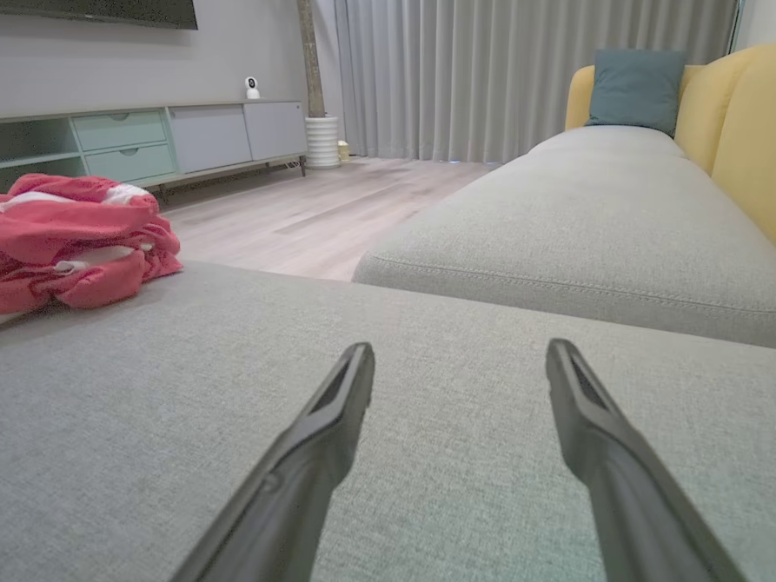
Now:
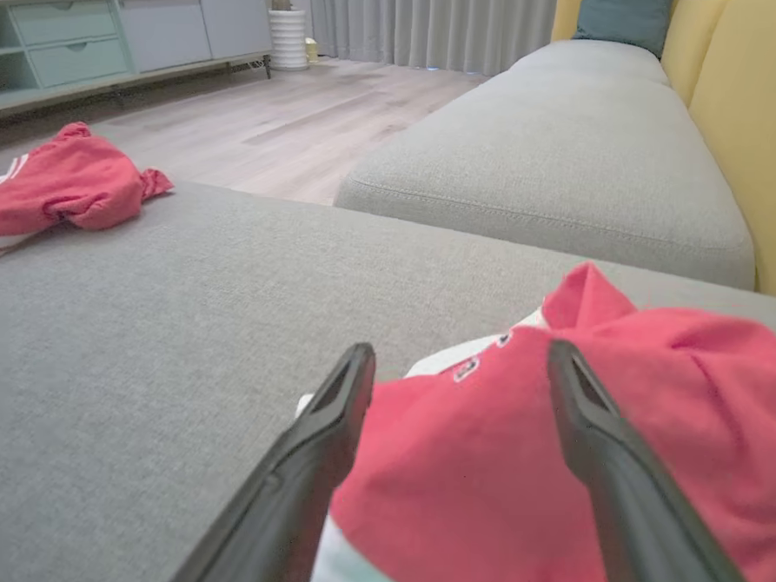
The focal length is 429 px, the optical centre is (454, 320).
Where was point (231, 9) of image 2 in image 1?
[271, 117]
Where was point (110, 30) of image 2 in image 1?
[160, 137]
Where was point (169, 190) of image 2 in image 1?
[177, 270]
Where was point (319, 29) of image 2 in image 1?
[350, 133]
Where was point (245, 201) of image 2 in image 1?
[252, 277]
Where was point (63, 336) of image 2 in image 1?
[3, 431]
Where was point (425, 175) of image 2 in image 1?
[445, 248]
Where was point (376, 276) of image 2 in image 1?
[384, 353]
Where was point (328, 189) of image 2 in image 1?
[349, 269]
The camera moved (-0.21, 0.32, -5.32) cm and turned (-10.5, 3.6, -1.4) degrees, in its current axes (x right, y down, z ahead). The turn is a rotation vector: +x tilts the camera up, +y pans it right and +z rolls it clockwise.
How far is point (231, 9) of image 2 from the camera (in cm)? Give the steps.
Same point in image 1: (271, 117)
Lens distortion: too large to triangulate
Depth by eye ≈ 236.4 cm
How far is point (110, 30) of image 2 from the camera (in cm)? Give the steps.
Same point in image 1: (160, 137)
Lens distortion: too large to triangulate
Depth by eye ≈ 181.4 cm
